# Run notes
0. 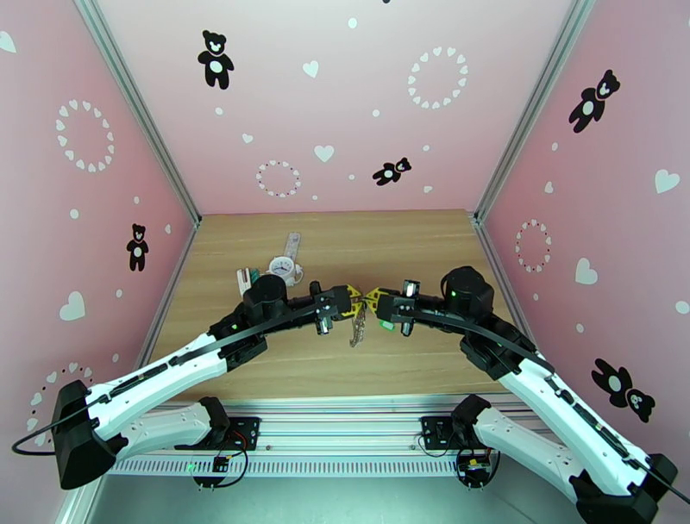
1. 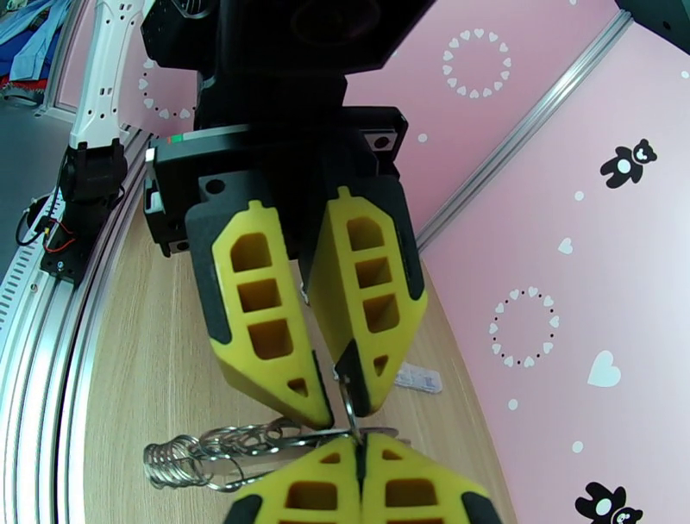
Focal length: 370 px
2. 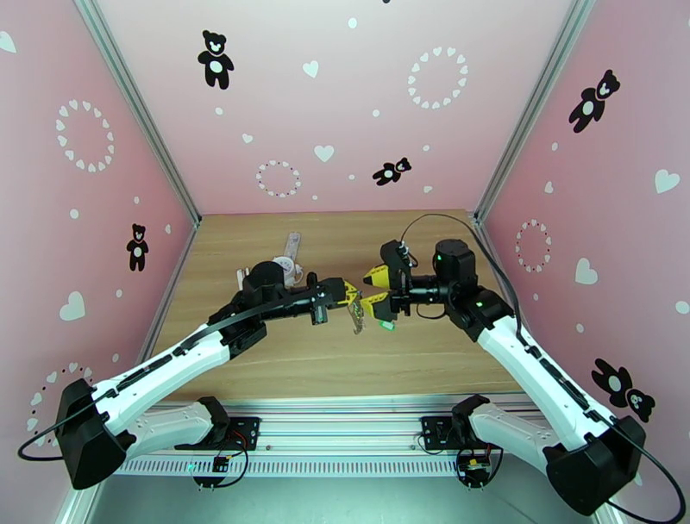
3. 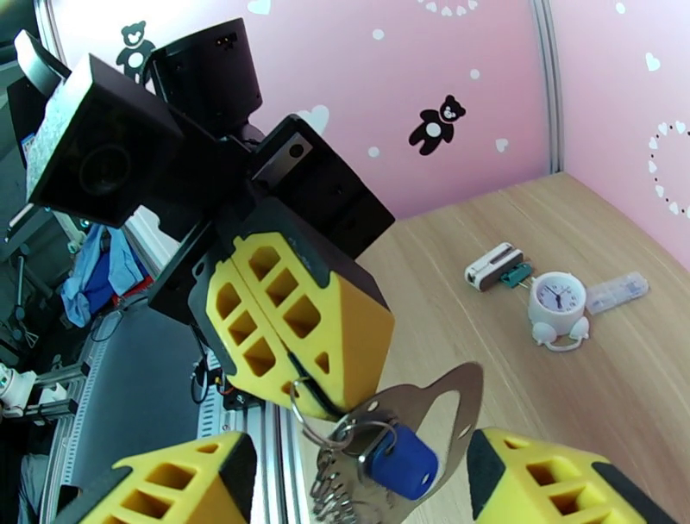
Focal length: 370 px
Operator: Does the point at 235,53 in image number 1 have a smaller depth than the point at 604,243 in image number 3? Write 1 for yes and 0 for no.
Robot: 1
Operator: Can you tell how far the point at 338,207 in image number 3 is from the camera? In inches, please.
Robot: 6.2
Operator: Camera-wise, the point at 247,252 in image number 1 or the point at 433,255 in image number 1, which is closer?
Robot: point at 247,252 in image number 1
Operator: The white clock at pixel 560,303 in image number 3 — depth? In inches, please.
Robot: 17.6
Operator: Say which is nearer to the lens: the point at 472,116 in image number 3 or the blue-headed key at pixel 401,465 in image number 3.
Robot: blue-headed key at pixel 401,465 in image number 3
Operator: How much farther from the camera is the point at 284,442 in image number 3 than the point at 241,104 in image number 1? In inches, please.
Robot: 12.8
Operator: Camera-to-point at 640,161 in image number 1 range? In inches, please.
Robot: 21.5
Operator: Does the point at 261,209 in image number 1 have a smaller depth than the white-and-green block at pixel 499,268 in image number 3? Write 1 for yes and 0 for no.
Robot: 1
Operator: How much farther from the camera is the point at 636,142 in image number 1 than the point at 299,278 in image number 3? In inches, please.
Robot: 17.5
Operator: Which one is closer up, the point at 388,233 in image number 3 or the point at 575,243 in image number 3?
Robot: point at 575,243 in image number 3
